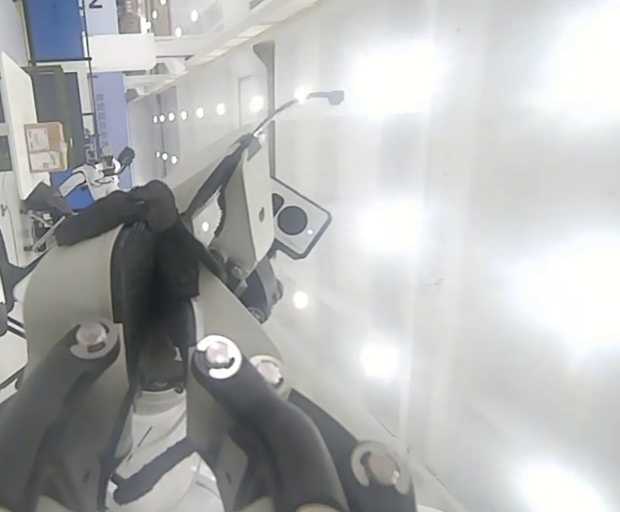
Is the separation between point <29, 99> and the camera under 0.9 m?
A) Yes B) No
B) No
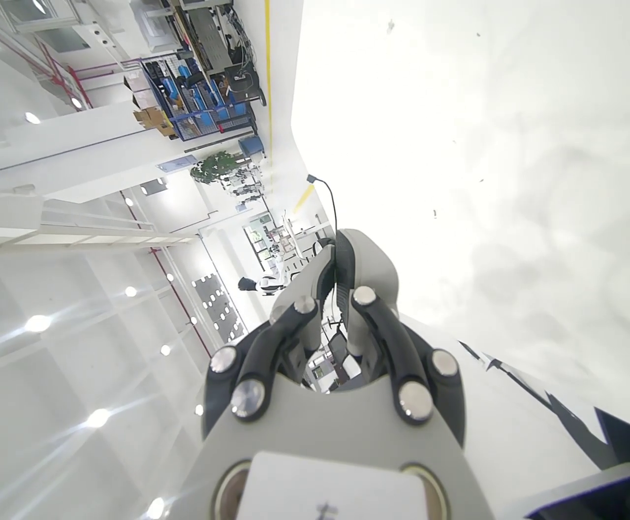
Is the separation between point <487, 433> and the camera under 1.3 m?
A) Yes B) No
B) No
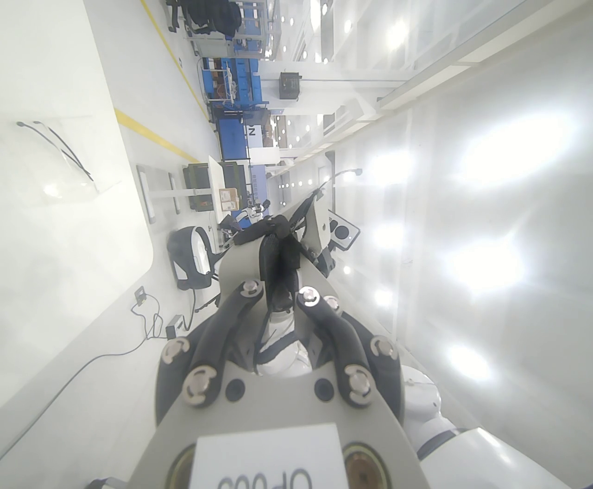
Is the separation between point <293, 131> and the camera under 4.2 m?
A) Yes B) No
B) No
